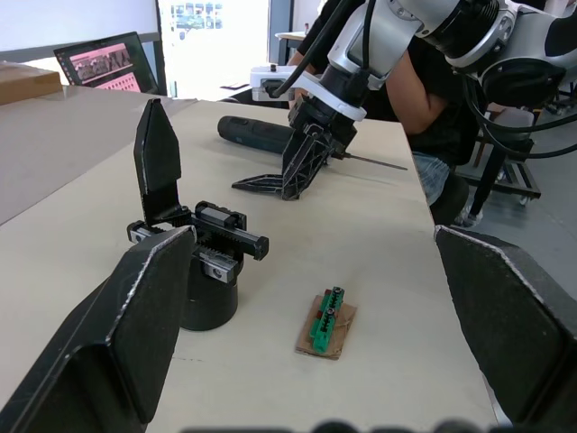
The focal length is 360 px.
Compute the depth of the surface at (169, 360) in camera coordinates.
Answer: about 0.080 m
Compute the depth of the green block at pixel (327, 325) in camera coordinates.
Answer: about 0.235 m
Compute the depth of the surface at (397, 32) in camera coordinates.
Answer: about 0.303 m
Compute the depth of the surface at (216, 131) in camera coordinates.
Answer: about 0.544 m
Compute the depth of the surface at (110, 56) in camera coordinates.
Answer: about 0.761 m
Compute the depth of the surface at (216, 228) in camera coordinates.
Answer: about 0.212 m
